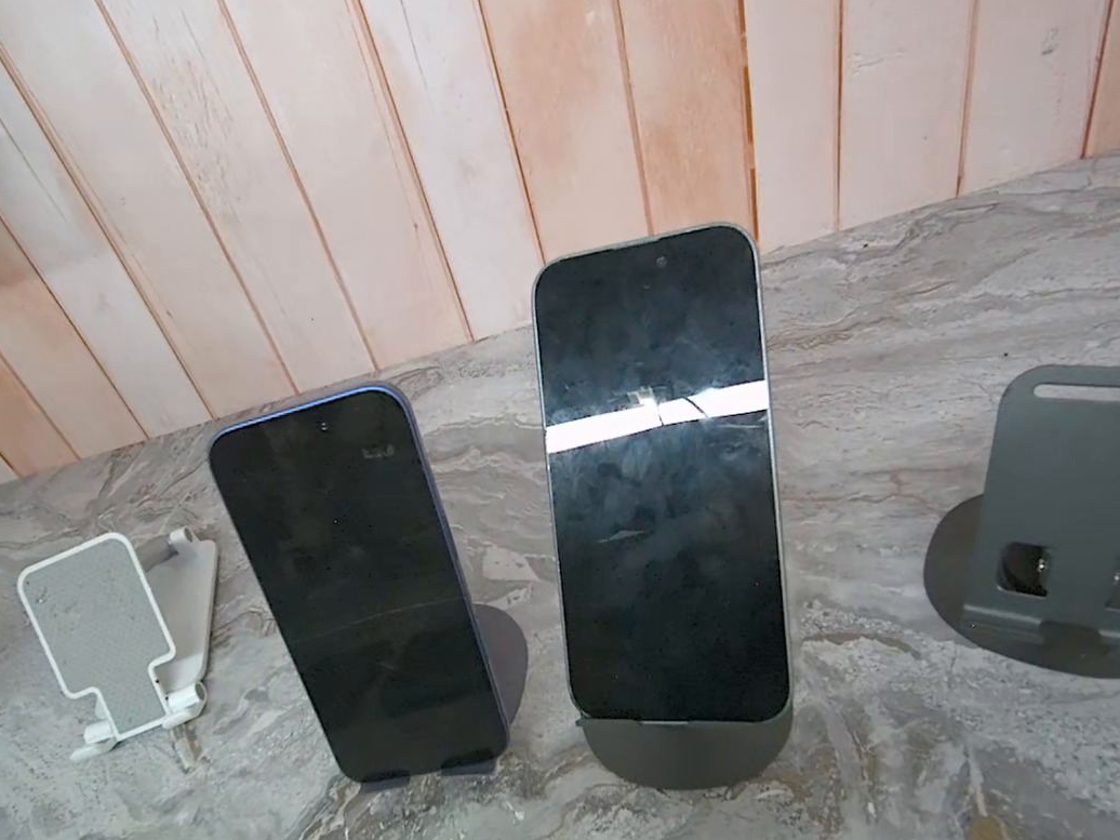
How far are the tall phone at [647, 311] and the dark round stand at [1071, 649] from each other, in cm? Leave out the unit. 19.2
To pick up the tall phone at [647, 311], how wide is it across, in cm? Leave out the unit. 7.0
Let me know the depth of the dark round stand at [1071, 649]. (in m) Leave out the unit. 0.257
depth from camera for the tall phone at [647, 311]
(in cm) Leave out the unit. 23.2
